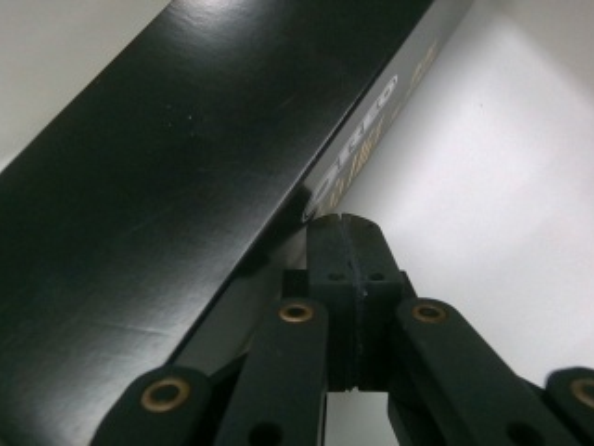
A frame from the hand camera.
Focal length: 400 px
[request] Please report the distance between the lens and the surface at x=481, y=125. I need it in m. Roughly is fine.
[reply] 0.14
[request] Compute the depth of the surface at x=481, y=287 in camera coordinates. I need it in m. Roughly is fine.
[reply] 0.12
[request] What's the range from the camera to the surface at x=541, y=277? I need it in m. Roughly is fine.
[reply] 0.13
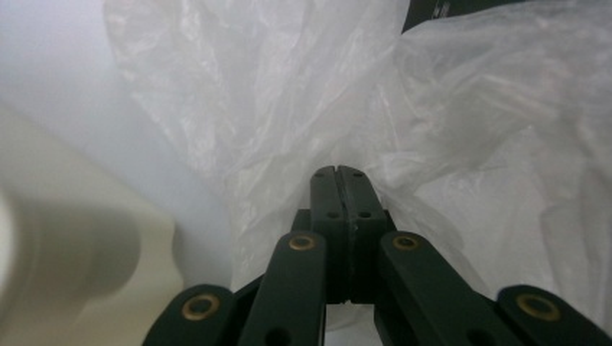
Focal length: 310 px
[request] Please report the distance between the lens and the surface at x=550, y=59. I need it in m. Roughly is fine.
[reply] 0.10
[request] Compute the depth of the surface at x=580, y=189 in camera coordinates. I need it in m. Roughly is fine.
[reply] 0.09
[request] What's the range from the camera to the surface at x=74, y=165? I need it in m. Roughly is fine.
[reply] 0.13
